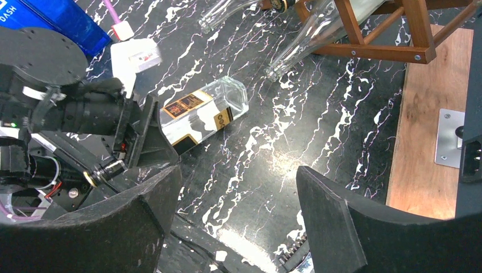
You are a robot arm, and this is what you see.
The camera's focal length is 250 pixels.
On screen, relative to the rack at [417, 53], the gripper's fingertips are lower.
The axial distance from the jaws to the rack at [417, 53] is 20 centimeters.
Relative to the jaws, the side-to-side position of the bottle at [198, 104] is 7 centimeters to the left.
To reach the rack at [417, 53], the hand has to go right.
